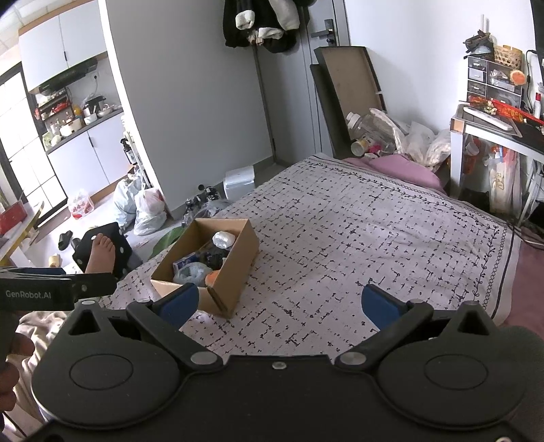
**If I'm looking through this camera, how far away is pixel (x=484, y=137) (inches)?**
17.9 in

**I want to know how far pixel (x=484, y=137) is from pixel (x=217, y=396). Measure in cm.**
71.4 cm

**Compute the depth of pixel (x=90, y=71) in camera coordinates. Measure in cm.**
180.2 cm

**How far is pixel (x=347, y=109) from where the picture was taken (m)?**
0.916 m

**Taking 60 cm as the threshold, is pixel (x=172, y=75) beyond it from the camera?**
Yes

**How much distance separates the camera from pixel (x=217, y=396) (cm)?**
4.3 cm

